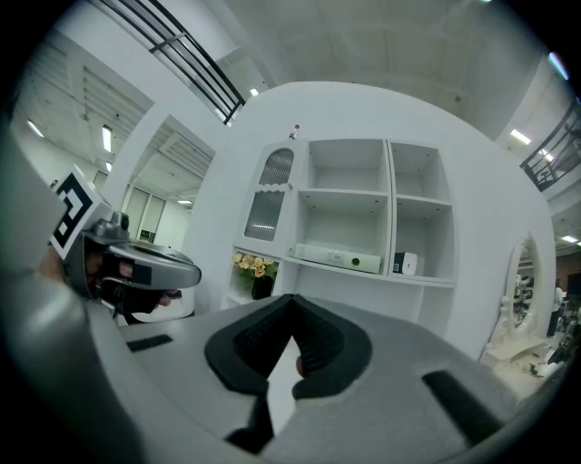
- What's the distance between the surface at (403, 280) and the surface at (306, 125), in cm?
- Around 127.1 cm, point to point.
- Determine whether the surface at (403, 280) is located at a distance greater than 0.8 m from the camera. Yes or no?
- no
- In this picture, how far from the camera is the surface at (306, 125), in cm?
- The depth is 101.1 cm.
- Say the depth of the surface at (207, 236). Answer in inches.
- I'd say 46.1 in.
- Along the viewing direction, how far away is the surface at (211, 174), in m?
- Maybe 1.445 m.
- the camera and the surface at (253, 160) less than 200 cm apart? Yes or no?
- yes
